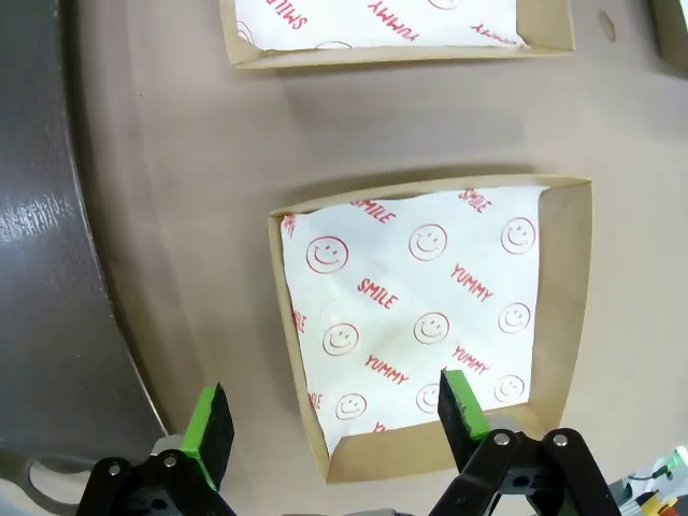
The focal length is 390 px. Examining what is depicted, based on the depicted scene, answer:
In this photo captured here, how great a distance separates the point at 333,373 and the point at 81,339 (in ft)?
0.460

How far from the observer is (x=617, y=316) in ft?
0.627

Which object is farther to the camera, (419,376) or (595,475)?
(419,376)

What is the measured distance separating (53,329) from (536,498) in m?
0.237

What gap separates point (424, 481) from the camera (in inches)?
8.83

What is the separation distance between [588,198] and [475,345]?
9.3 cm

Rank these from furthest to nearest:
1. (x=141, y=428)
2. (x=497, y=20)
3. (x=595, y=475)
(x=141, y=428), (x=497, y=20), (x=595, y=475)

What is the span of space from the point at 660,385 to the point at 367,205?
0.871 feet

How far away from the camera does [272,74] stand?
146 mm

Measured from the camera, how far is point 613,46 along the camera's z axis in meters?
0.141

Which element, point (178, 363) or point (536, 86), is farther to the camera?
point (178, 363)

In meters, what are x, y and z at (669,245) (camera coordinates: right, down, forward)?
(0.199, -0.010, 0.178)

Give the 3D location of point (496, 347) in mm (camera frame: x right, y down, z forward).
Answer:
(80, 45, 192)

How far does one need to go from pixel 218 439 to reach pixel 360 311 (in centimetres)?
9.1

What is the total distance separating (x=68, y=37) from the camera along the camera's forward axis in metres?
0.130

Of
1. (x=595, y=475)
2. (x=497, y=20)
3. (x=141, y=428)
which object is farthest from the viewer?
(x=141, y=428)

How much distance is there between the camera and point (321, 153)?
157 mm

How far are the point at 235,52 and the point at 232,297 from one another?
0.352ft

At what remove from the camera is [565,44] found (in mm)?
118

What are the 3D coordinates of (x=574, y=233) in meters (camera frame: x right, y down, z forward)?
(0.102, -0.013, 0.151)

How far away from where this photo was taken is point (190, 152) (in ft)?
0.506

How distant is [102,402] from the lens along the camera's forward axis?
0.627ft

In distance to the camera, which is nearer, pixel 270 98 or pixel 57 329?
pixel 270 98
